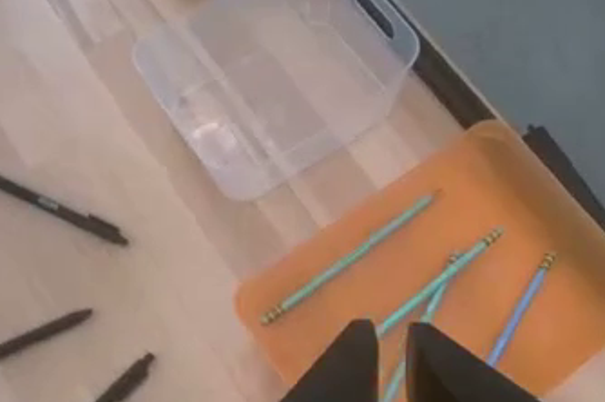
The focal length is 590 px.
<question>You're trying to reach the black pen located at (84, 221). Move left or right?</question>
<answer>left</answer>
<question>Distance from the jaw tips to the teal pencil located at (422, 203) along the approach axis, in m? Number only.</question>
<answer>0.384</answer>
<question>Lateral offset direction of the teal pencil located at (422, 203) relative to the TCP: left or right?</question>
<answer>right</answer>
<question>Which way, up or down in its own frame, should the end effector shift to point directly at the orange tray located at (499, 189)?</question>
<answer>down</answer>
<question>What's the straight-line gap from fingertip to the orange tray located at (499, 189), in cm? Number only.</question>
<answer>41.2</answer>
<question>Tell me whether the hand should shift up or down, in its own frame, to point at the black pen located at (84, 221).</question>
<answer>down</answer>
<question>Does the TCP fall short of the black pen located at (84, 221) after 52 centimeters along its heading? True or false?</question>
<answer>False.</answer>
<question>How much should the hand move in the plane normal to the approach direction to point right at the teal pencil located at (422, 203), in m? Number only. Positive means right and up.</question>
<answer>(0.060, -0.076)</answer>
